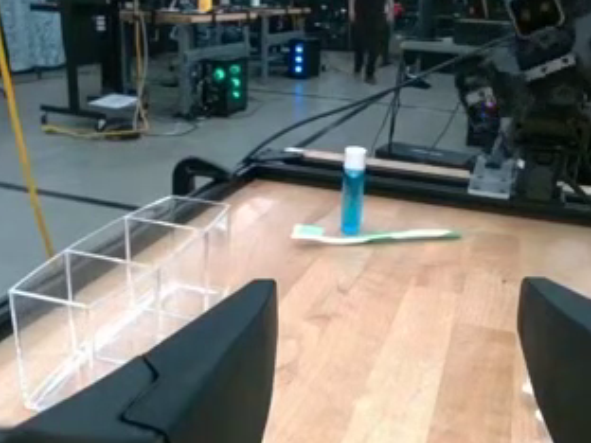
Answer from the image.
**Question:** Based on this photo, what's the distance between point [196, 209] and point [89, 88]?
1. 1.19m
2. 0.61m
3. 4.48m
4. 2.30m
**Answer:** 3

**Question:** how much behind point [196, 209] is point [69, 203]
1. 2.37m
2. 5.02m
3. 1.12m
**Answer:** 1

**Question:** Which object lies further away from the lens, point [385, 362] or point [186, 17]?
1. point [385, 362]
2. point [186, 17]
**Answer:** 2

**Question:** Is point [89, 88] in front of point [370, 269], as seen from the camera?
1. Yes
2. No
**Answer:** 2

